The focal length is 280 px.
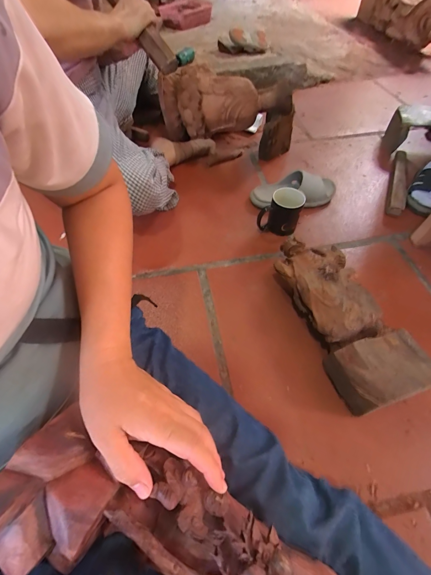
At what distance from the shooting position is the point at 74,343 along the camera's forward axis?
29.0cm

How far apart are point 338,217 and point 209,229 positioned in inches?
14.72

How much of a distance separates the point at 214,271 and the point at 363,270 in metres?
0.354

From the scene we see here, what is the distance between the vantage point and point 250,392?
0.509 meters

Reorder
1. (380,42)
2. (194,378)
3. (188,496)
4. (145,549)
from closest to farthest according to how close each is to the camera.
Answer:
(145,549)
(188,496)
(194,378)
(380,42)

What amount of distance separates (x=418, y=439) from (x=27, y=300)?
1.964 feet

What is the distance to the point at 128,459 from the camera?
21.9 cm

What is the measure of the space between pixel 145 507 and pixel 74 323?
18.3 centimetres

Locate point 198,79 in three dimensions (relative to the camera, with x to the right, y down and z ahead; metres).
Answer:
(-0.048, -0.600, 0.797)

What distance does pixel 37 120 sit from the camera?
182mm

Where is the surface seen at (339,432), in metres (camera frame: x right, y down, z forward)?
(0.213, 0.249, 0.473)

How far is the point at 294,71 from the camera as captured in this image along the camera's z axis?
3.941 ft

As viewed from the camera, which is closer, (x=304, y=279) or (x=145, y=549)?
(x=145, y=549)

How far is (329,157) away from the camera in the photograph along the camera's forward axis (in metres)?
0.964

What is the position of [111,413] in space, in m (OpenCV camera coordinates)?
(-0.086, 0.104, 0.227)

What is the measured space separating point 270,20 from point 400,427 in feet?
8.255

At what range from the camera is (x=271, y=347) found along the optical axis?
22.34 inches

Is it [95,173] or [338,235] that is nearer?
[95,173]

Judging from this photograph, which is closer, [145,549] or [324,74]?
[145,549]

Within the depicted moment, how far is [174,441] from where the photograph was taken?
23.2cm

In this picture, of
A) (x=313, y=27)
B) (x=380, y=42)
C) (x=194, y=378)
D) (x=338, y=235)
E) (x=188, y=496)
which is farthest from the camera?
(x=313, y=27)

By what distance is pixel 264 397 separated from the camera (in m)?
0.502

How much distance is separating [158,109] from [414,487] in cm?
125.5
